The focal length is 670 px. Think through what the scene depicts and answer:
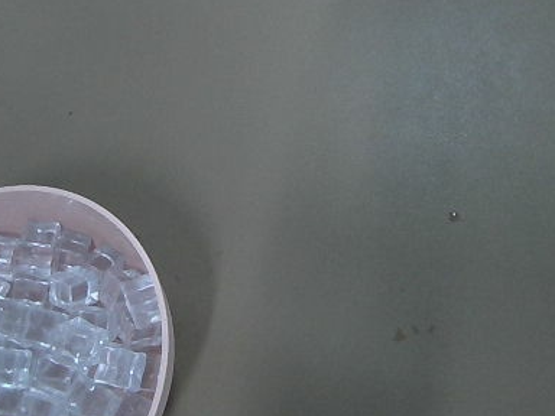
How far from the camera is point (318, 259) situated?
46.1cm

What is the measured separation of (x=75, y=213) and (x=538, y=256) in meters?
0.30

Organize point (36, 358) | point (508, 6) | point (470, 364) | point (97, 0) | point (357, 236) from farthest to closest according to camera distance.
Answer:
point (97, 0)
point (508, 6)
point (357, 236)
point (470, 364)
point (36, 358)

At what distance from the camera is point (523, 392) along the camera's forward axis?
418 mm

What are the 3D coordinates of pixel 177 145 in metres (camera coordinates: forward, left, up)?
(0.503, 0.076, 0.048)

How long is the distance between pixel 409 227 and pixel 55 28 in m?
0.34

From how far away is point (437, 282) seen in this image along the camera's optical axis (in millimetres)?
444

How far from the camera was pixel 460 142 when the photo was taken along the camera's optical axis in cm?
47.0

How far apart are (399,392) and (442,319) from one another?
54mm

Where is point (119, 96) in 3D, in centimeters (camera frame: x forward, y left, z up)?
(52.3, 12.5, 8.9)

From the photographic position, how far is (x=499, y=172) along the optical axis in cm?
46.0

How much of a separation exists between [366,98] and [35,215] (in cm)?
24.6

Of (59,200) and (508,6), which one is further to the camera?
(508,6)

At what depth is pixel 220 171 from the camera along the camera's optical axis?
491mm

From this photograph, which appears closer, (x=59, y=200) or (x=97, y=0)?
(x=59, y=200)

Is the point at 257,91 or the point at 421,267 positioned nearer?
the point at 421,267

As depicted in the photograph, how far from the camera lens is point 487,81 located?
1.577 feet

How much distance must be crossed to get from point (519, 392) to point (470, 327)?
47 mm

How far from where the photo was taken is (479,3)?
0.50 meters

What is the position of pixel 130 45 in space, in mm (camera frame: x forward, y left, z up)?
(536, 120, 133)

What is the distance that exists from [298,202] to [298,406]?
13.7 centimetres

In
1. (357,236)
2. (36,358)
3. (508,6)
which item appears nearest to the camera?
(36,358)

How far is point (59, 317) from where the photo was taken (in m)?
0.41
